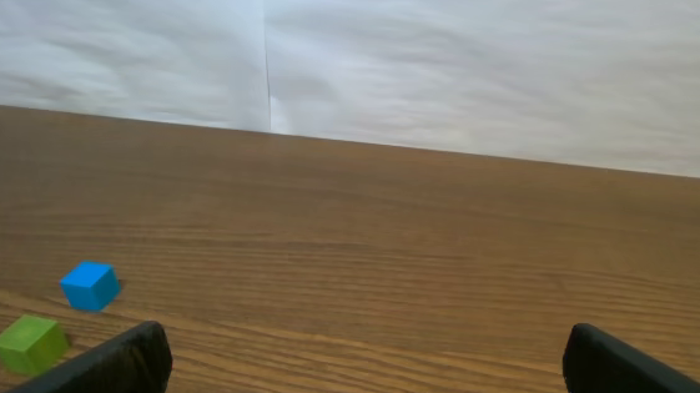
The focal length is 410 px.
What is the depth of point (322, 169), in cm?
55.4
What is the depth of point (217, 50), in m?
0.593
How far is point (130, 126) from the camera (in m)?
0.642
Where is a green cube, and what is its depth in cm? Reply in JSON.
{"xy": [31, 344], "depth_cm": 25.9}
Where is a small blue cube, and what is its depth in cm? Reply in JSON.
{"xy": [89, 285], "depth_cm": 31.3}
